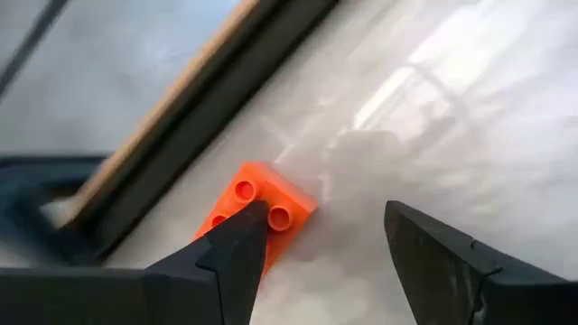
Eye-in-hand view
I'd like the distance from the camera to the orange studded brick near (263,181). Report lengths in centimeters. 10.6
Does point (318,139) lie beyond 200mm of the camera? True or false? false
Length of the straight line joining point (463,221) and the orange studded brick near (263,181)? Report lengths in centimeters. 7.9
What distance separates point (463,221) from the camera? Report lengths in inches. 4.4
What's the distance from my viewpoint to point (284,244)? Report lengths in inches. 4.2
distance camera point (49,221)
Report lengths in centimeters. 13.1
